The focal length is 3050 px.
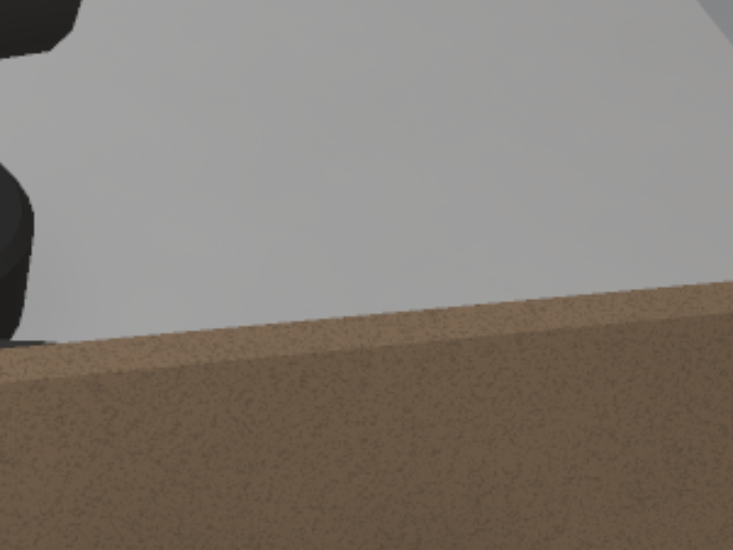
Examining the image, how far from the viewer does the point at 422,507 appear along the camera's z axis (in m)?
0.60

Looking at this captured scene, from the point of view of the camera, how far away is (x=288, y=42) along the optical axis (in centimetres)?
100.0

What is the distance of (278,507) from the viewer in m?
0.58

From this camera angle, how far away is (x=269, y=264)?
0.89m

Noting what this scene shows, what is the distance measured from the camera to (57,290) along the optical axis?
86.2 centimetres

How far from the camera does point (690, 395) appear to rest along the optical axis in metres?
0.61
